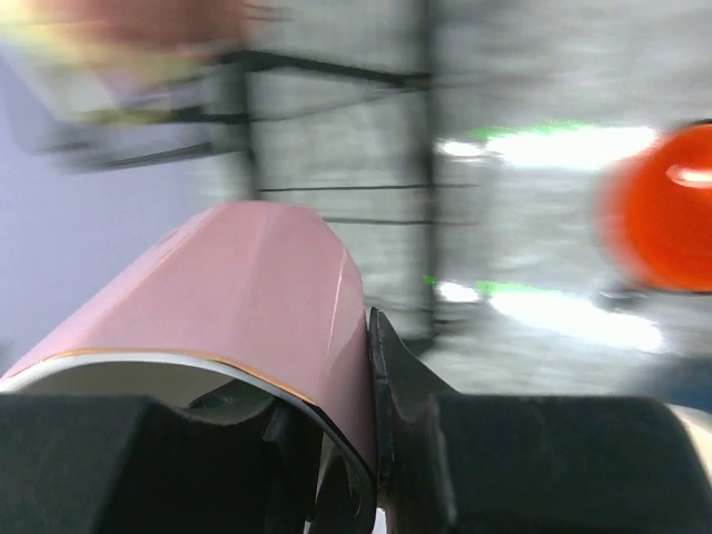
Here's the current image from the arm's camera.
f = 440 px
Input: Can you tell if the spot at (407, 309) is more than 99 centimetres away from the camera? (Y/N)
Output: N
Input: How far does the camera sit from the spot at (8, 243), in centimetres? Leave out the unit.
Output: 63.5
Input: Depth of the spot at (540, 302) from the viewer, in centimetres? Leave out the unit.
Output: 37.2
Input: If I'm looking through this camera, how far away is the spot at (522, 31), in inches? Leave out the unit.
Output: 13.4
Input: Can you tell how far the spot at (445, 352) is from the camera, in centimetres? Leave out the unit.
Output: 45.6
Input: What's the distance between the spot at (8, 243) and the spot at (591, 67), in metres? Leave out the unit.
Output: 0.767
